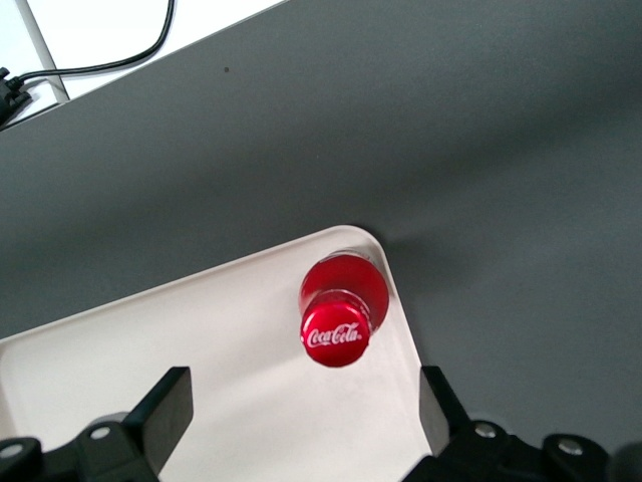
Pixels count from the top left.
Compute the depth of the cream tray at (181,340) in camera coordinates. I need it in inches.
13 inches
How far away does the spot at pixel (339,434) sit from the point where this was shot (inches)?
13 inches
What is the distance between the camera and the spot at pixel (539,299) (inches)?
12 inches
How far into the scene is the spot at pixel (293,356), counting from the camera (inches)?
13 inches
